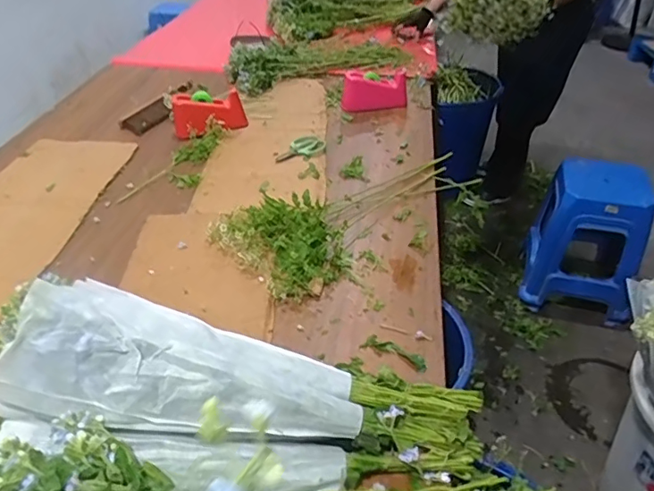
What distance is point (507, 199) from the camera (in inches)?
95.62

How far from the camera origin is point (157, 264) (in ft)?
3.310

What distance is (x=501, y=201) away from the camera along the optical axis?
2.425 meters

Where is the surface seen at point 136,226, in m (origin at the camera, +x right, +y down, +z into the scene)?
(-0.426, -0.042, 1.154)

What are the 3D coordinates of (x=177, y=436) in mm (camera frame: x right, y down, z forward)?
(-188, 240, 648)

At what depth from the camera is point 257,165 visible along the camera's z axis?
1.343 m

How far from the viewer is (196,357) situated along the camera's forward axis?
0.664 meters

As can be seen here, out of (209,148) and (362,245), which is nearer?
(362,245)

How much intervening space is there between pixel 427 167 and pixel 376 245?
1.062 feet

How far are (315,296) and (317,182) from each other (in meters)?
0.375

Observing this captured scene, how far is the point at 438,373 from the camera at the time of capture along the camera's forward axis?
0.831m

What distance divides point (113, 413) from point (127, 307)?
176 millimetres

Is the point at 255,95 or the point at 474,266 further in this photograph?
the point at 474,266

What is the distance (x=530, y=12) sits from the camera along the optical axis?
1.525 metres

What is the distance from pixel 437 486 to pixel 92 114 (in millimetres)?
1452

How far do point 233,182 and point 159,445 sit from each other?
2.509ft

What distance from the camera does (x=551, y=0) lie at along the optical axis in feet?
5.007

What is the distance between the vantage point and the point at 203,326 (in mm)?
792

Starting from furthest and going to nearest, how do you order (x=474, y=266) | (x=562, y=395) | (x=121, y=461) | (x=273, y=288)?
(x=474, y=266), (x=562, y=395), (x=273, y=288), (x=121, y=461)

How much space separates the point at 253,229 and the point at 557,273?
3.996ft

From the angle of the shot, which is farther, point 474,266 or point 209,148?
point 474,266

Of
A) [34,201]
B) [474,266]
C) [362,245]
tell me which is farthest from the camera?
[474,266]

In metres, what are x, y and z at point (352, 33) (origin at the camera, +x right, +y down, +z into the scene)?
(0.102, -0.846, 2.076)
